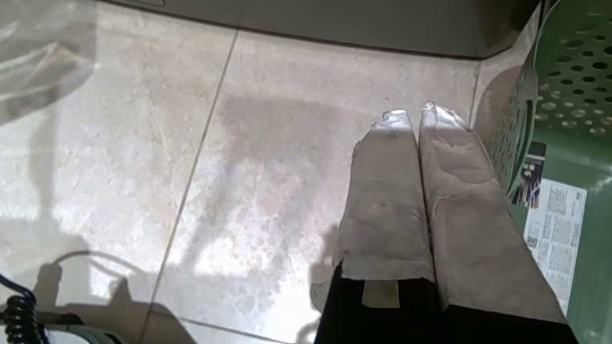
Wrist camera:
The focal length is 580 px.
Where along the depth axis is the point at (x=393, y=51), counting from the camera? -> roughly 791 mm
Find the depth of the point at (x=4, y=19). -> roughly 843 mm
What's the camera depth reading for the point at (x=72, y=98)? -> roughly 805 mm
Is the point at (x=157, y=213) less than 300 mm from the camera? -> no
